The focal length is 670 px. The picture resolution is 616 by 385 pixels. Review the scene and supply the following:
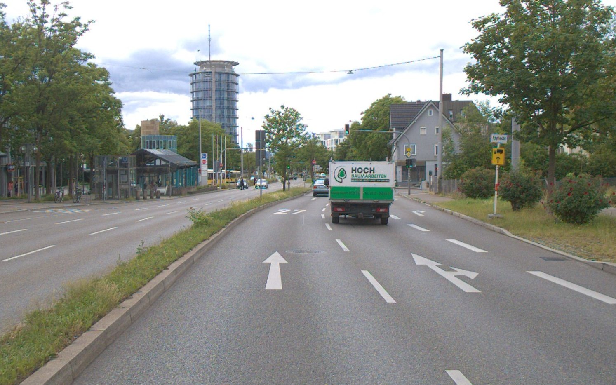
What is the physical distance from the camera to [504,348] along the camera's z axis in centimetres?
626

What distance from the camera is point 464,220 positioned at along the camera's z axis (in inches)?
980

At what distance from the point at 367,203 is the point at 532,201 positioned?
8553 millimetres

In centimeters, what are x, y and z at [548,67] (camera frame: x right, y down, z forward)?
(770, -382, 2143)

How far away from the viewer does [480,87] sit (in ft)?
80.9

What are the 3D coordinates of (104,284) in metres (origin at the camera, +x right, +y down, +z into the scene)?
(-2.31, 0.99, 7.52)

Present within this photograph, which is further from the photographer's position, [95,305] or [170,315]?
[170,315]

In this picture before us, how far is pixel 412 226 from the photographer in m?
22.3

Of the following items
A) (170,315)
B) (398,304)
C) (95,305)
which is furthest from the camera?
(398,304)

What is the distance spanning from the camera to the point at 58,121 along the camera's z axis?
1992 inches

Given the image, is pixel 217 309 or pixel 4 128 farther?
pixel 4 128

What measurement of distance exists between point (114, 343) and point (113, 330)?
0.45 ft

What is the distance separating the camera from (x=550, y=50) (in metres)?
21.0

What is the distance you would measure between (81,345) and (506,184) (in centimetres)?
2463

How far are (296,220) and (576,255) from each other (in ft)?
40.9

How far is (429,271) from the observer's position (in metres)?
11.7

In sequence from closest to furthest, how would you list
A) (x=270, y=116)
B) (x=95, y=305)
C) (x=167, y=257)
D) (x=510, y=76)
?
(x=95, y=305), (x=167, y=257), (x=510, y=76), (x=270, y=116)

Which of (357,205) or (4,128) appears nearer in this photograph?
(357,205)

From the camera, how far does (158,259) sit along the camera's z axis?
33.2 ft

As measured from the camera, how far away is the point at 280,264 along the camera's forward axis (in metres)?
12.1

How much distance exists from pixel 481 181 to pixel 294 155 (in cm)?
2902

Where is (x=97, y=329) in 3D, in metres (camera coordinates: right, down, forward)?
(-1.91, 1.19, 6.02)

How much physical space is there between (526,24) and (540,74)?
1572mm
